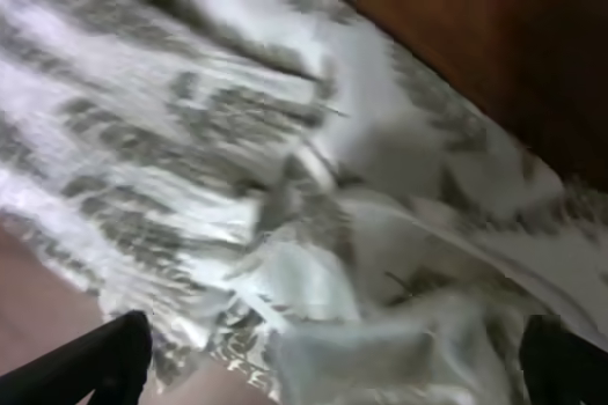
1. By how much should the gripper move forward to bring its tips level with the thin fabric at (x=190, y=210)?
Roughly 9.0 cm.
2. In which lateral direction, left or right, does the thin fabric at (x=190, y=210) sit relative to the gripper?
Pretty sure it's left.
